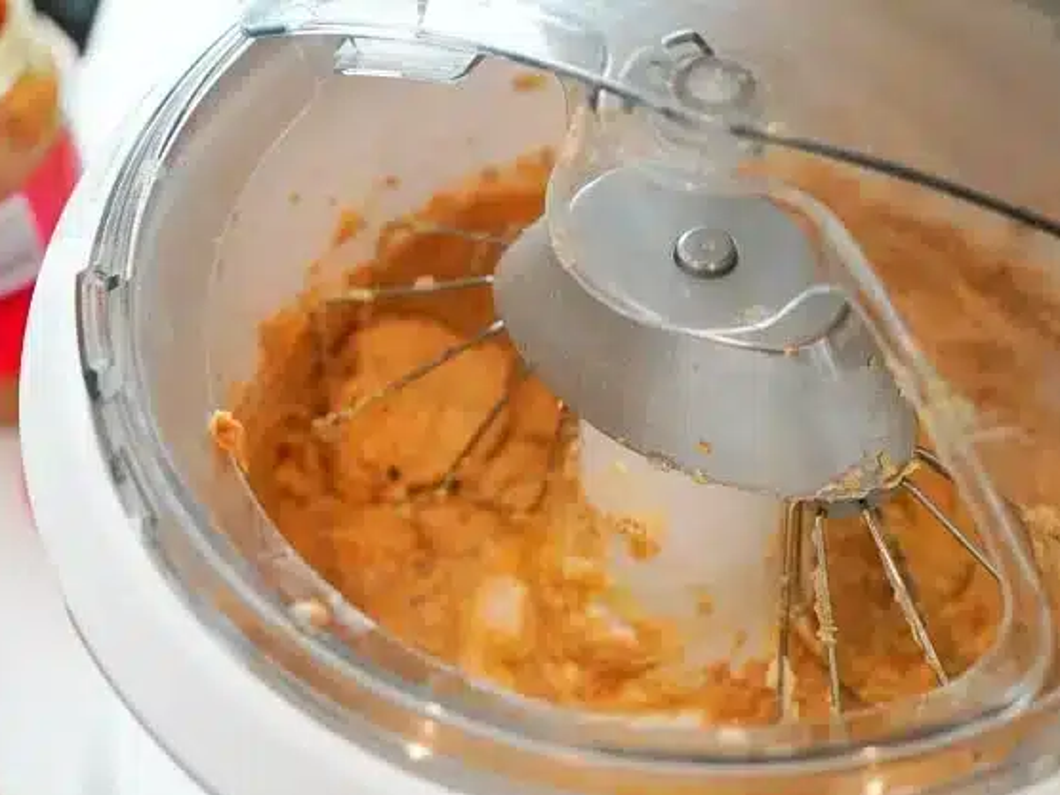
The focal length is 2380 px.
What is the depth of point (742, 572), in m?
0.594
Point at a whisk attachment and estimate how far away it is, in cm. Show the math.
Position in the image: (717, 399)
Edges: (408, 227), (998, 582)
Apparent size = √((998 − 408)² + (582 − 227)²) = 689 px
Real size ≈ 16.0 cm
Depth = focal length × real size ÷ apparent size = 2380 × 16.0 ÷ 689 = 55.3 cm
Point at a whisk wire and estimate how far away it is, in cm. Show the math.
Position in the image: (826, 611)
Edges: (818, 506), (837, 715)
Apparent size = √((837 − 818)² + (715 − 506)²) = 210 px
Real size ≈ 5.0 cm
Depth = focal length × real size ÷ apparent size = 2380 × 5.0 ÷ 210 = 56.7 cm
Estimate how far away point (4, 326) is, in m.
0.704
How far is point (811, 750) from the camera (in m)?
0.480
